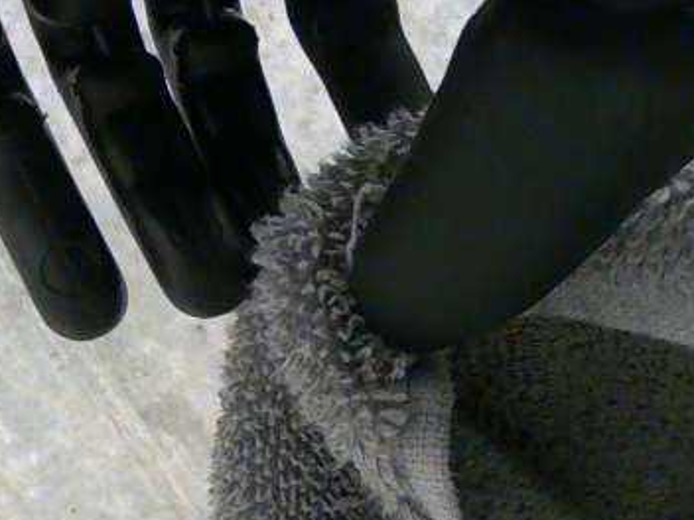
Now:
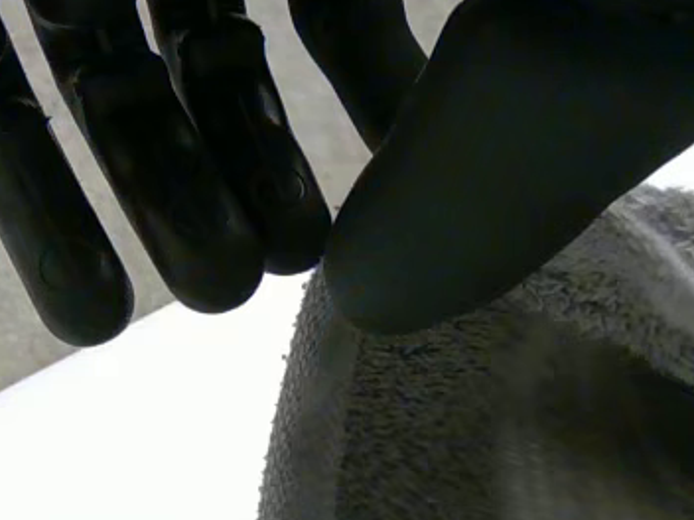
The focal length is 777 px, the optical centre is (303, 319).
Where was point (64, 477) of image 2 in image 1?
out of view
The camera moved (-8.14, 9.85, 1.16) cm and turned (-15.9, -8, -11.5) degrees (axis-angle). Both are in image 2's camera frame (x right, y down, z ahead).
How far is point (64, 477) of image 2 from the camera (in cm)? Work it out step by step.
In image 1: out of view, so can't triangulate
Estimated depth ≈ 42.5 cm
